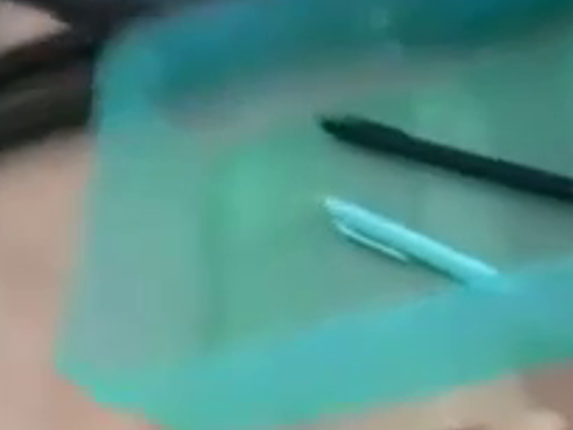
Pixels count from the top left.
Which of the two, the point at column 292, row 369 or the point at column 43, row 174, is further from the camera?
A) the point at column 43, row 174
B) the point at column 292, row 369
A)

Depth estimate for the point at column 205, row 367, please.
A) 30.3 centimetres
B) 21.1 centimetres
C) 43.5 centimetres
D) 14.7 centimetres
A)

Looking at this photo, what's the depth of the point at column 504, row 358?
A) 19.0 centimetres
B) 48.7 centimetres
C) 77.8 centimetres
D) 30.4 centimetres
D)

